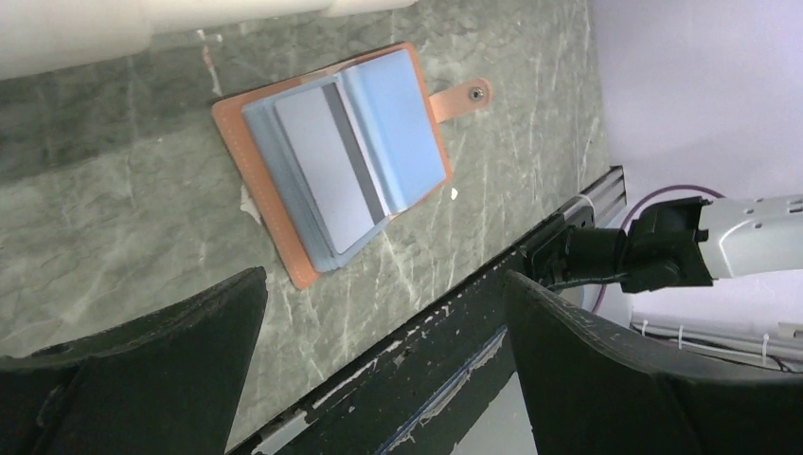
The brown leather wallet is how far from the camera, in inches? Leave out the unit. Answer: 11.9
